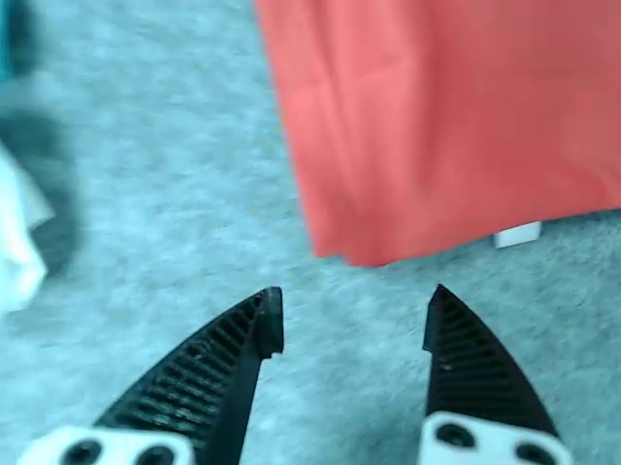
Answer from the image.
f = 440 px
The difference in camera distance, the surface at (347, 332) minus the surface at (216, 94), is 0.9 inches.
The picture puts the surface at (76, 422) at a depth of 7.4 inches.
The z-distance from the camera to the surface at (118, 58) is 5.9 inches.
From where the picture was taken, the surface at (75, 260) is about 6.6 inches away.
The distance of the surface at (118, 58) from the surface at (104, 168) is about 1.5 inches.
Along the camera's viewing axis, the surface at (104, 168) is 6.2 inches out.
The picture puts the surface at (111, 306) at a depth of 6.8 inches.
